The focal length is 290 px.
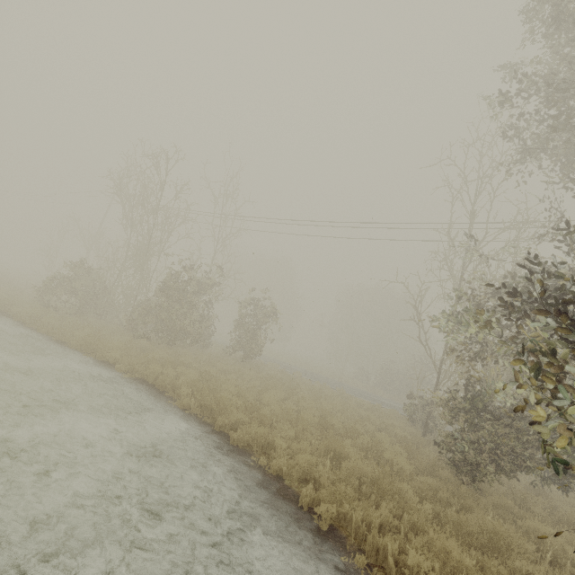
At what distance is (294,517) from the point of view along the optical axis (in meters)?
5.14

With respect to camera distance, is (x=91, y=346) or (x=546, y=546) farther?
(x=91, y=346)

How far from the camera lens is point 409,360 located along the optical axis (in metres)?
31.9

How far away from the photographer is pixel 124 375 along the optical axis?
10.2 m

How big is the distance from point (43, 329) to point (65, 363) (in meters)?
4.05

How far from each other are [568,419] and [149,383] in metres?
10.9

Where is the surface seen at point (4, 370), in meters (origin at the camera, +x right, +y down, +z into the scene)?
(-8.04, 2.36, 8.18)

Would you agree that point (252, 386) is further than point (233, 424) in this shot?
Yes

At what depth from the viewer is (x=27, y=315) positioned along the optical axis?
14.5 metres

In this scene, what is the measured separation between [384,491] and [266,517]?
2.87 m

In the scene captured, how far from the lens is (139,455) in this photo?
19.2 ft

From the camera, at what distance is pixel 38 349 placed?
10.5 meters

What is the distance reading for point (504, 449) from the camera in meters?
7.87

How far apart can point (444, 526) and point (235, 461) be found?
4809 millimetres

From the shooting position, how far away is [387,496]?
6012 mm

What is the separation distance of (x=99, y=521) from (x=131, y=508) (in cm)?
47

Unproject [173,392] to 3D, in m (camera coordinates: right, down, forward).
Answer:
(-3.97, 3.66, 10.05)

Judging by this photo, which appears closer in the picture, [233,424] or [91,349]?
[233,424]

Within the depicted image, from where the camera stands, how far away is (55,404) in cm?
707

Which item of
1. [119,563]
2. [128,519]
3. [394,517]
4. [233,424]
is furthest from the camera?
[233,424]

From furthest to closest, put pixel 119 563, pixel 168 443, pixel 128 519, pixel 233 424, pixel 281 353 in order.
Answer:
pixel 281 353 → pixel 233 424 → pixel 168 443 → pixel 128 519 → pixel 119 563

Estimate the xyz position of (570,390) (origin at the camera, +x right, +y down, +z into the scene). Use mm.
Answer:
(3181, 1155, 3227)

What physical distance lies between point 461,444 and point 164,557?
871 cm
